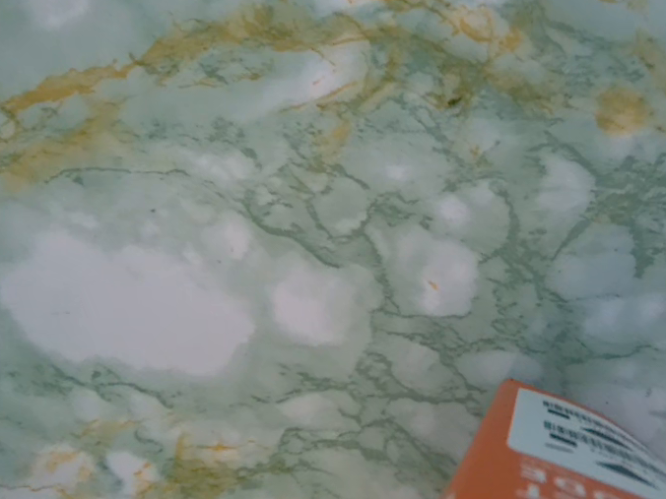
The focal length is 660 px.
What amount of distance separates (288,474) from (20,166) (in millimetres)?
131

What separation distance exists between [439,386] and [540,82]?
89mm

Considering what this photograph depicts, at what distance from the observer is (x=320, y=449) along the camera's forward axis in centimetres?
19.9

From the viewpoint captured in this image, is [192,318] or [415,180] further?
[192,318]

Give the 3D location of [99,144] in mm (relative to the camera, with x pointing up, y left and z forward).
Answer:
(31, 70, 241)

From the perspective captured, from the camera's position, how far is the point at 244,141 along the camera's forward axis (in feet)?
0.731

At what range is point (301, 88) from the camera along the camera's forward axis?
0.218m

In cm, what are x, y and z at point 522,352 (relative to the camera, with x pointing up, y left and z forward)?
(-2.8, -5.4, 18.1)

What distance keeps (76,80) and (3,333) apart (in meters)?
0.080

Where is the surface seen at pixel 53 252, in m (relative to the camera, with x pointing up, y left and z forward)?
(-0.002, 0.084, 0.242)

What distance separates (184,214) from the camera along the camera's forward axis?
227 millimetres

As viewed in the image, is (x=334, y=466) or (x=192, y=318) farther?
(x=192, y=318)

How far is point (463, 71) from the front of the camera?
199mm

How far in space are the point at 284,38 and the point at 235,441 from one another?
0.386ft

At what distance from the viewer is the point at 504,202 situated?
189mm

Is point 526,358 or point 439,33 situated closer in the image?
point 526,358

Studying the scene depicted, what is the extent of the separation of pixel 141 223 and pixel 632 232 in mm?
152

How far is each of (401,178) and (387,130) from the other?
0.015 m

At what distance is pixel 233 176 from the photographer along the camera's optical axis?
0.730 ft

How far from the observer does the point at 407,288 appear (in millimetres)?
196

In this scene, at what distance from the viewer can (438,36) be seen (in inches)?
8.03
